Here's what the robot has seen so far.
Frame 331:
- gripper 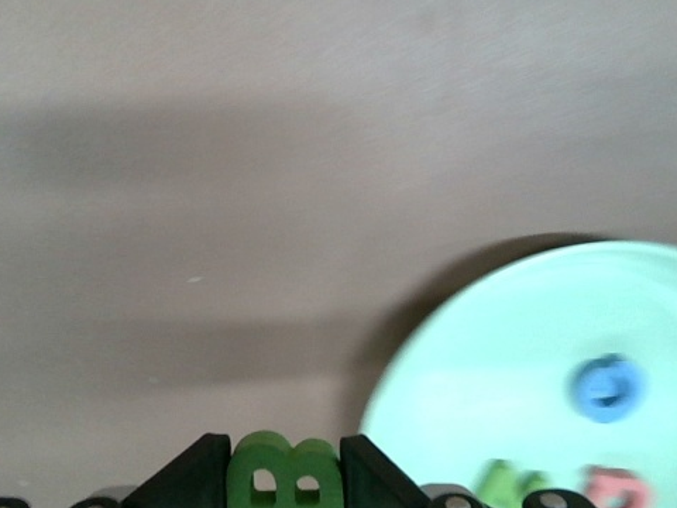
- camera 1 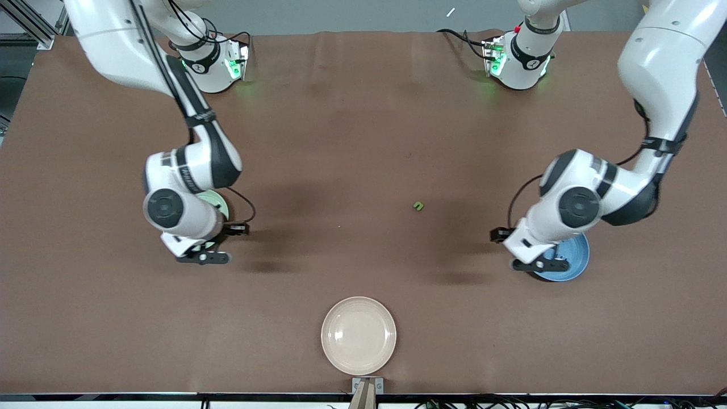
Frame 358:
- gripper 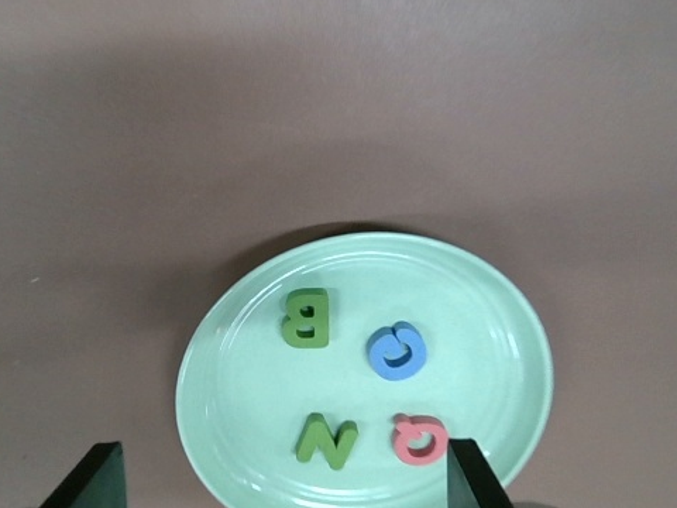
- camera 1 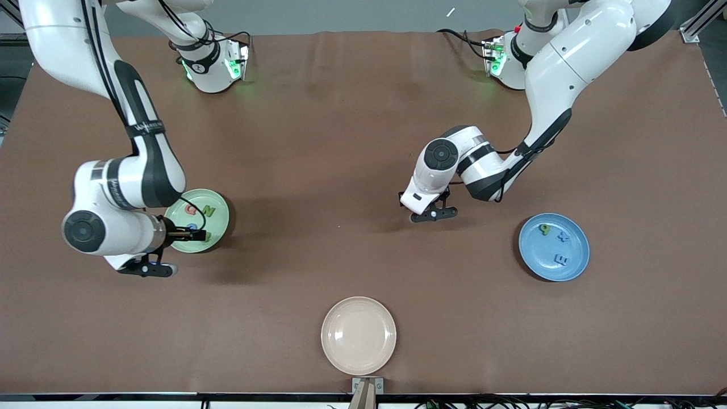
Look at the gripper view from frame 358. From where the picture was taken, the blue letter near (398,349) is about 29 cm away.
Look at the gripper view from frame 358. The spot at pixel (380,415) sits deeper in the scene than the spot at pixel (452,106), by 6 cm.
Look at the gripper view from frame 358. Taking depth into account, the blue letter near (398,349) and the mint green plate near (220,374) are 10 cm apart.
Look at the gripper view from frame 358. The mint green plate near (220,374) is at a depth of 29 cm.
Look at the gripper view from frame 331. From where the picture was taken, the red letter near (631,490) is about 27 cm away.
